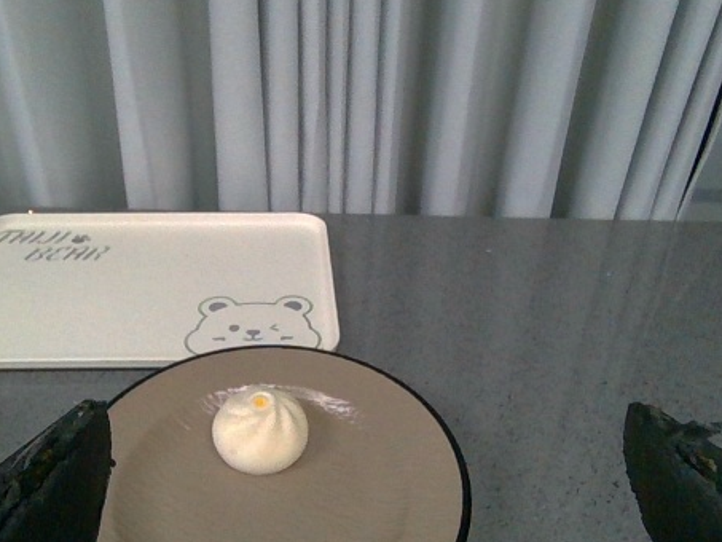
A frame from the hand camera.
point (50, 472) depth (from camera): 3.0 inches
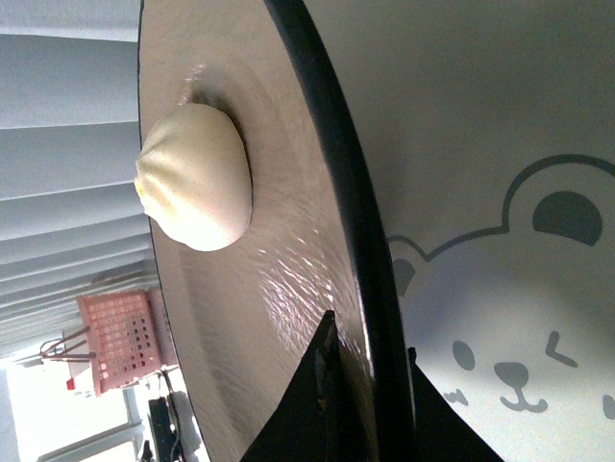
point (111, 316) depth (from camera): 41.0 inches
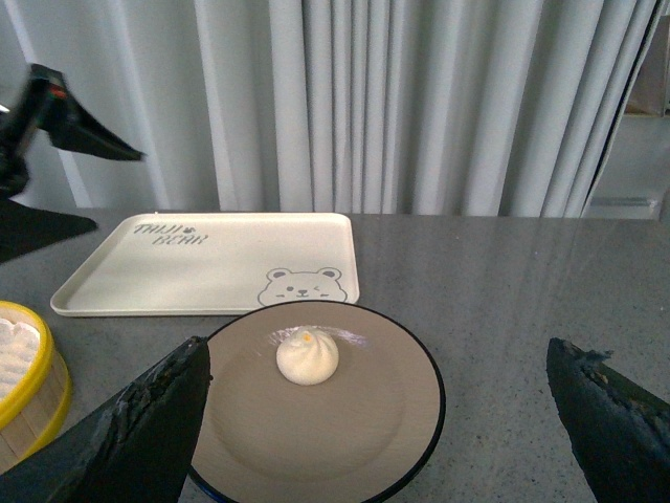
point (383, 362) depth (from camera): 15.6 inches
